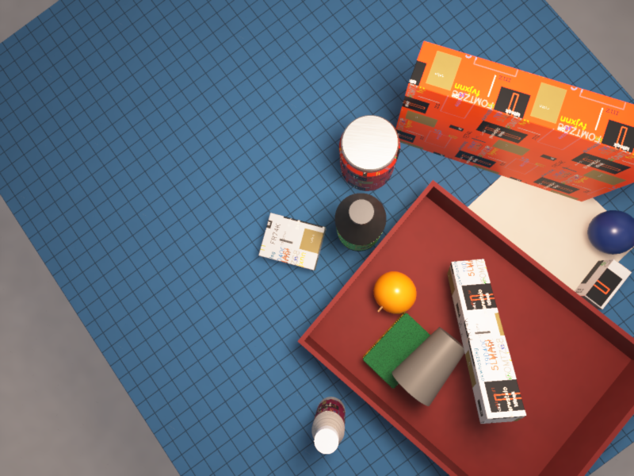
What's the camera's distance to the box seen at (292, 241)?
Around 72.1 centimeters.
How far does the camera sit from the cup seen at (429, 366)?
Depth: 62.3 centimeters.
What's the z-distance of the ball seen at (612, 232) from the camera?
The depth is 65.6 centimeters.
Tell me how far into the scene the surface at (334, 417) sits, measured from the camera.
61.8 centimeters from the camera.
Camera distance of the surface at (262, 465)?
Looks like 71.7 centimeters.
